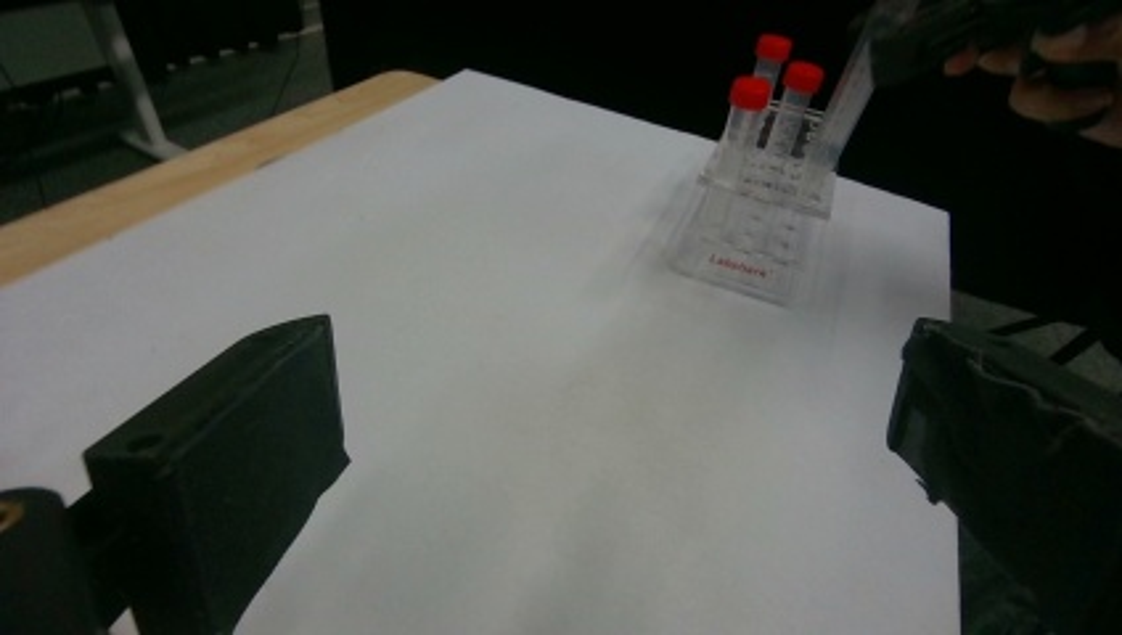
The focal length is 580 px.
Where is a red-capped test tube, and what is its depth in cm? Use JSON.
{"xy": [750, 93], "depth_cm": 31.5}
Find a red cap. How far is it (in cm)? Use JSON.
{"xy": [805, 75], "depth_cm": 34.1}
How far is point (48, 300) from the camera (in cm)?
31.8
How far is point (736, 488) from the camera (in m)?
0.27
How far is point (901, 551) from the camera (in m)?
0.25
